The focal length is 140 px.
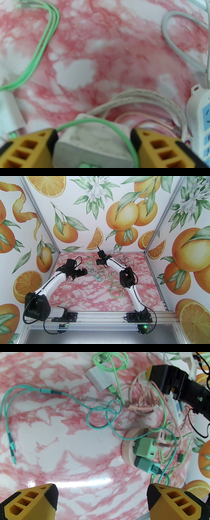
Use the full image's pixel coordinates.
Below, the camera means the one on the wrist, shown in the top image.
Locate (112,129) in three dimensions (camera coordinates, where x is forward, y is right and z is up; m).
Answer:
(0.102, 0.006, -0.037)

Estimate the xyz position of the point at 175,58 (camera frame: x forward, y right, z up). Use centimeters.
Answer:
(15.6, 9.4, 3.1)

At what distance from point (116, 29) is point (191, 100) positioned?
136 millimetres

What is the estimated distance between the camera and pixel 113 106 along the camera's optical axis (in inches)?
5.99

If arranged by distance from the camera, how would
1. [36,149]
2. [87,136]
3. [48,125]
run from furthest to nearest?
[48,125], [87,136], [36,149]

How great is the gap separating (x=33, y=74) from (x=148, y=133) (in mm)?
147

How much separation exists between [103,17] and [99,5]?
20 mm

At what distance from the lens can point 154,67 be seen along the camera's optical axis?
15.5 cm

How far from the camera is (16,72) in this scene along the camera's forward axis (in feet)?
0.505

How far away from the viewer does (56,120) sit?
0.495 feet

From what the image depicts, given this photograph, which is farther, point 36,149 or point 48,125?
point 48,125

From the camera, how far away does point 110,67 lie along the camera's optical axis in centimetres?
15.5

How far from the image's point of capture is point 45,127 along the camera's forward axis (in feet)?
0.493

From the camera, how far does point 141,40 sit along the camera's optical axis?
15.7 centimetres

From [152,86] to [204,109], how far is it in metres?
0.077

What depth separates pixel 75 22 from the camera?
0.519ft

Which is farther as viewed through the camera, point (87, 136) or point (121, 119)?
point (121, 119)
